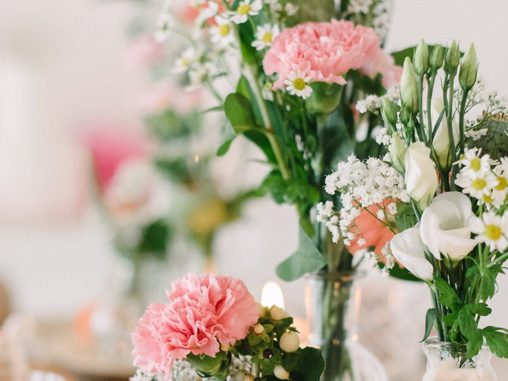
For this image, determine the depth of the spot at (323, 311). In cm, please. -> Depth: 81.6 cm.
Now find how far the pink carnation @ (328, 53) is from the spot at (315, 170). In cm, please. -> 9.3 cm or so.
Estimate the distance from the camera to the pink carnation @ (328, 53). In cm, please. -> It's roughly 72.2 cm from the lens.
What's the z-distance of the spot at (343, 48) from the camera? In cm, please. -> Depth: 72.6 cm.
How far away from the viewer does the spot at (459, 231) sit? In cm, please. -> Close to 66.6 cm.
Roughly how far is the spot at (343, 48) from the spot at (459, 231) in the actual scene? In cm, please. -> That's roughly 13.4 cm.
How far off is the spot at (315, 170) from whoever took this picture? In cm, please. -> The depth is 79.2 cm.
